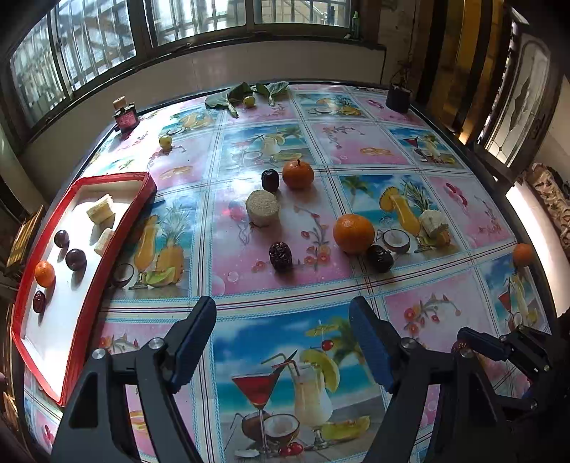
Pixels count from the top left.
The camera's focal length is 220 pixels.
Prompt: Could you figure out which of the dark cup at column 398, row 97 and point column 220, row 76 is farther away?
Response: point column 220, row 76

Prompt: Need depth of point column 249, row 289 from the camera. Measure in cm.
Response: 17.4

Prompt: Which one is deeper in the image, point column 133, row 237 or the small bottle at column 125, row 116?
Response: small bottle at column 125, row 116

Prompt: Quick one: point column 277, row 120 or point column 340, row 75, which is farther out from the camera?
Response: point column 340, row 75

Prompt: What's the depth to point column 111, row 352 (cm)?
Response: 13.6

